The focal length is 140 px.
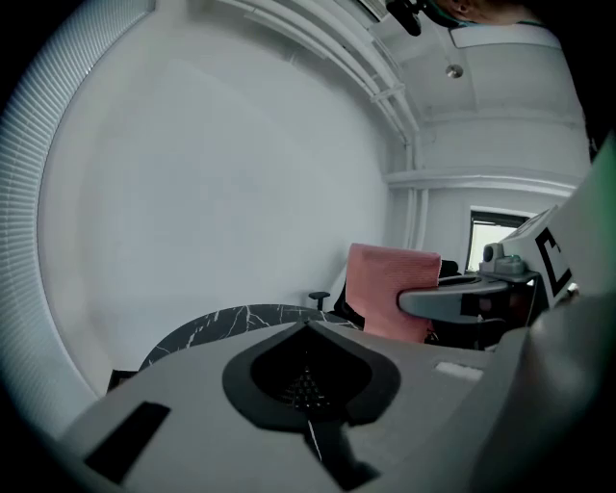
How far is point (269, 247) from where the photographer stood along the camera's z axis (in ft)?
3.151

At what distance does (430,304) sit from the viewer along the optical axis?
4.02 inches

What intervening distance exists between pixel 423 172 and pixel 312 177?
1458 millimetres

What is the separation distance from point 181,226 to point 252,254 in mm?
444

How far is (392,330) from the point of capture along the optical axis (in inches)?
5.19

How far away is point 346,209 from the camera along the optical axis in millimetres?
1377

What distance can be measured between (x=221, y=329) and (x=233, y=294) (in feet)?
1.388

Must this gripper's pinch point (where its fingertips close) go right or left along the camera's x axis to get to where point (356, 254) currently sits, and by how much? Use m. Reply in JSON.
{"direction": "right", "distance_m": 0.048}

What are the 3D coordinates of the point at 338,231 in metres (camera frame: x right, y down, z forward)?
(0.293, -0.155, 1.347)

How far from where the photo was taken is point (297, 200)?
3.418 ft

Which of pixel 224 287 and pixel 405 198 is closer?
pixel 224 287

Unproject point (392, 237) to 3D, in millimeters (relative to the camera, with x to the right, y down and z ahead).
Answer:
(1227, -153, 1923)

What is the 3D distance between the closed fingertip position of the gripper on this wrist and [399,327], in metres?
0.097

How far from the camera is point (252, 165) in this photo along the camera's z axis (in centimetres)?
80.6

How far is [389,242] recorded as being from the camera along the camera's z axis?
1.950 m

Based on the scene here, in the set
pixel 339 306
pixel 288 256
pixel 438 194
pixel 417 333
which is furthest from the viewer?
pixel 438 194

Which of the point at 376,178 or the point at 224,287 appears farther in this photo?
the point at 376,178

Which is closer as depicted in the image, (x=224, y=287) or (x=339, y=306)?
(x=224, y=287)

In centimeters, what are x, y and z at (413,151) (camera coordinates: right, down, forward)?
(152.5, -138.7, 158.7)

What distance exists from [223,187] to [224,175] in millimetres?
69

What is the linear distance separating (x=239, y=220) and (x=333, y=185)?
2.839 ft

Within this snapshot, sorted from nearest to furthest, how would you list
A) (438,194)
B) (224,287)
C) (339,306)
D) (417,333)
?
(417,333) → (224,287) → (339,306) → (438,194)

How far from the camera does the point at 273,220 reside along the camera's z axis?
951 millimetres

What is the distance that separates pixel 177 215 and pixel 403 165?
8.675ft

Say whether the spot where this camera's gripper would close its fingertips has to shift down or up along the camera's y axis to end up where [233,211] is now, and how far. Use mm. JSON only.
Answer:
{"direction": "up", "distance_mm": 269}

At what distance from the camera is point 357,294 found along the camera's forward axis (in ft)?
0.532

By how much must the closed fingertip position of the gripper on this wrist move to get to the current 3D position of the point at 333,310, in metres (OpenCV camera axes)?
(0.265, 0.600, 1.322)
